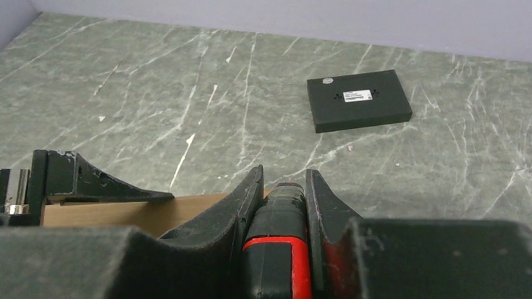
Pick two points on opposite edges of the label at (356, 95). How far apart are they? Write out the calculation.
Real size ≈ 4.5 cm
Edge pixels: (344, 97), (371, 94)
Size in the image = √((371 - 344)² + (97 - 94)²) = 27 px
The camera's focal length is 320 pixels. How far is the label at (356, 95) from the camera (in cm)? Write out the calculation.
Distance from the camera = focal length · real size / size in the image = 320 · 4.5 / 27 = 53.3 cm
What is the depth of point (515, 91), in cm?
55.4
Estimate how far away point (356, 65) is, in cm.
60.4
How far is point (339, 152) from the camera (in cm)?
49.7
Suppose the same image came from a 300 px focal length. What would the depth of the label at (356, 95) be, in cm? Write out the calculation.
Distance from the camera = focal length · real size / size in the image = 300 · 4.5 / 27 = 50.0 cm
